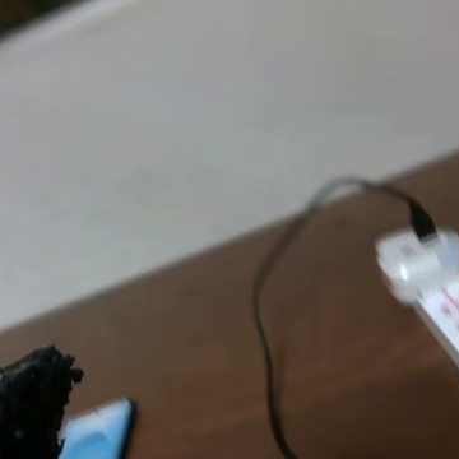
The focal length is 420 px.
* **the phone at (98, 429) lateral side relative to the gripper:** left
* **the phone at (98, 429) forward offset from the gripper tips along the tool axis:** 188 mm
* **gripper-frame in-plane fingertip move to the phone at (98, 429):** left 146 mm; down 246 mm
